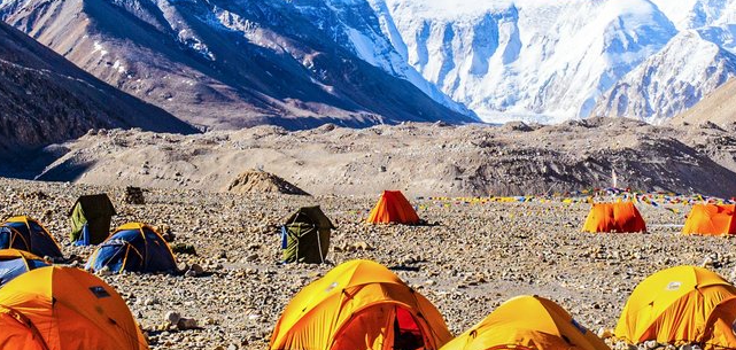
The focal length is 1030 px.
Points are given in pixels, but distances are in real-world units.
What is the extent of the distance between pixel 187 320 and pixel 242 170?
4743 cm

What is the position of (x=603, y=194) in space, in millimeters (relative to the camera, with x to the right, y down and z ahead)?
(13099, 1084, 57633)

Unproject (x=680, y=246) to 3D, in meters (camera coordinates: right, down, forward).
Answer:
(8.83, 2.01, 29.31)

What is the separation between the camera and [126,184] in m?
63.0

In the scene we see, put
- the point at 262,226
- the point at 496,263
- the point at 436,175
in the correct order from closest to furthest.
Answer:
the point at 496,263, the point at 262,226, the point at 436,175

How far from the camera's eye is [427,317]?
46.2 feet

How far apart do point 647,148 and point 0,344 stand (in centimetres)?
5899

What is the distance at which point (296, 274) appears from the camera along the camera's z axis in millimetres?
22169

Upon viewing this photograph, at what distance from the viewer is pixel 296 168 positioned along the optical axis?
64.5 m

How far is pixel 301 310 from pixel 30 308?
3654 mm

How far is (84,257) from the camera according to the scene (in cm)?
2382

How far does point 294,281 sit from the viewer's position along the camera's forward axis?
21.1m

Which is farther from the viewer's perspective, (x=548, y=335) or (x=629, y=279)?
(x=629, y=279)

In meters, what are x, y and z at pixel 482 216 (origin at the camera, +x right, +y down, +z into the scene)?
(4.47, 1.61, 40.27)

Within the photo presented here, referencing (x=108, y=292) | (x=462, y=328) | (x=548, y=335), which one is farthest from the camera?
(x=462, y=328)

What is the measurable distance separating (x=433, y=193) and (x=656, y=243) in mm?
27565

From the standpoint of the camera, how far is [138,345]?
42.4ft

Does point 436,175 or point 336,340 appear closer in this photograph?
point 336,340

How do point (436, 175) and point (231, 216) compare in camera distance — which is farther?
point (436, 175)

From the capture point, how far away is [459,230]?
1293 inches

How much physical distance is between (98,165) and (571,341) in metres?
62.5

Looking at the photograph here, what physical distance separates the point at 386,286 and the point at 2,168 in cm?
6943

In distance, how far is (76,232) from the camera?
26.6 metres
